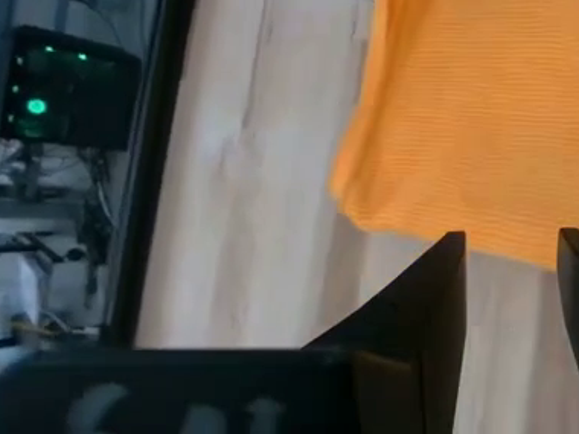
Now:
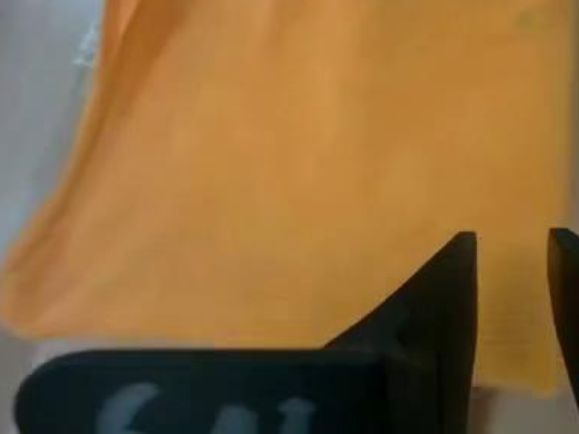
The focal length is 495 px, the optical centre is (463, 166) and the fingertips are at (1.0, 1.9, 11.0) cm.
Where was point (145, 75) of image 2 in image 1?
[422, 2]
